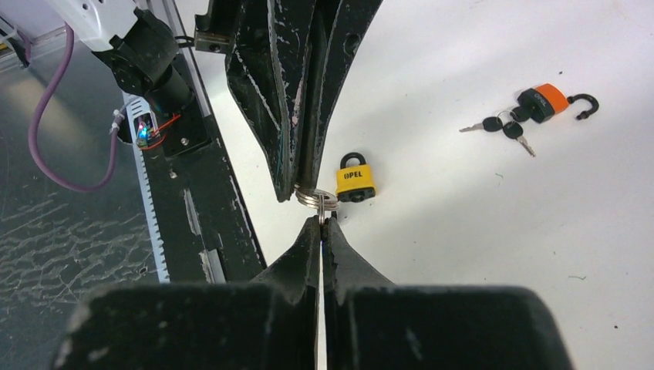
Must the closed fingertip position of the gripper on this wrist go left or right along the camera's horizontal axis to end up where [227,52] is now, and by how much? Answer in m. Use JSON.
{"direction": "left", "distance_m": 0.053}

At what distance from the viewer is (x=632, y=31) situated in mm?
470

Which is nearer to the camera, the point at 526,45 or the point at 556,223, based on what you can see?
the point at 556,223

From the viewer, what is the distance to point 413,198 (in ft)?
1.36

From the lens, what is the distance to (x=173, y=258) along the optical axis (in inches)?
16.51

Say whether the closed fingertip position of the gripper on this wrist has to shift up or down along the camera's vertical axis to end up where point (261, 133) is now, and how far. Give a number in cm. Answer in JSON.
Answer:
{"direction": "up", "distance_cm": 4.6}

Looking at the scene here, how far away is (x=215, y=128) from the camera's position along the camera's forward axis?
499 millimetres

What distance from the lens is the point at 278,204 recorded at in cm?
43.5

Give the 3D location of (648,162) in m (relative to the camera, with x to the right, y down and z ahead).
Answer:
(0.384, -0.029, 0.394)

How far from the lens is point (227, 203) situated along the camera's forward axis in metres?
0.44

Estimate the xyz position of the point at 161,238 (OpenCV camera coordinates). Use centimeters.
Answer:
(-21.4, 6.8, 43.3)

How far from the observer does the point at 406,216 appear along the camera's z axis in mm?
405

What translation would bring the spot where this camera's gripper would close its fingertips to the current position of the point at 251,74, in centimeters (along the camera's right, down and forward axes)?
(-3.7, -7.5, 2.3)

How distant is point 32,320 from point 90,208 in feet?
0.49

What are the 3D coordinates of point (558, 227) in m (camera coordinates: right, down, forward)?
(0.266, 0.047, 0.377)

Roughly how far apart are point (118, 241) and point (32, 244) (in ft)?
0.43

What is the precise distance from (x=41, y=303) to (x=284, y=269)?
49.8 centimetres

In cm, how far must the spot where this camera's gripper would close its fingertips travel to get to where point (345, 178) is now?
26.2

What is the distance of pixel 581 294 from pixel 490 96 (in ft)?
0.87

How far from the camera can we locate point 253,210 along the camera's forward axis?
0.44 metres

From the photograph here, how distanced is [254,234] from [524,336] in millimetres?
412

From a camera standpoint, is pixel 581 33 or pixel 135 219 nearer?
pixel 135 219

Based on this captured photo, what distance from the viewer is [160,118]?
0.51 meters

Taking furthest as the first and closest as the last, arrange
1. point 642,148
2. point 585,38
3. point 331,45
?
point 585,38 > point 642,148 > point 331,45

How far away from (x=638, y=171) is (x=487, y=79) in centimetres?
21.1

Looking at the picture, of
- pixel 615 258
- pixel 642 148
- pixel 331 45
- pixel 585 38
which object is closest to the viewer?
pixel 331 45

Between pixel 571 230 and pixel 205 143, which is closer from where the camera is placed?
pixel 571 230
